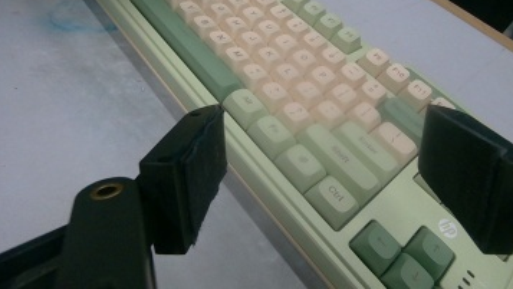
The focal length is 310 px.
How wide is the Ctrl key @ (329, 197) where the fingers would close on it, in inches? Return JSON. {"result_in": 0.8}
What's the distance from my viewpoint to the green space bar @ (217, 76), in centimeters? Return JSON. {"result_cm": 18.3}
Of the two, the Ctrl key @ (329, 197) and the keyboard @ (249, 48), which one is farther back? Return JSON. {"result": "keyboard"}
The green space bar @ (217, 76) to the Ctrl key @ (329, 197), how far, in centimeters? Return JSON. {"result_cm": 9.4}
